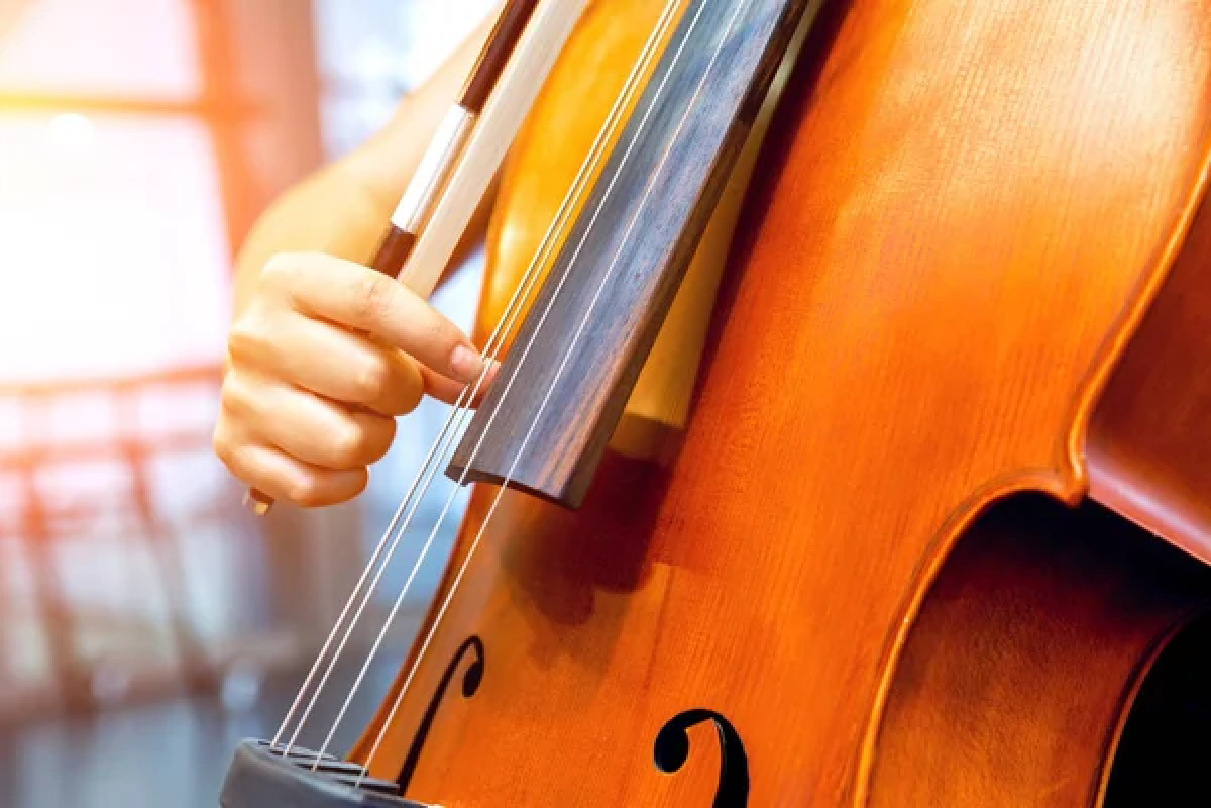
the cello string at pixel 449,433 z-depth: 59.3 cm
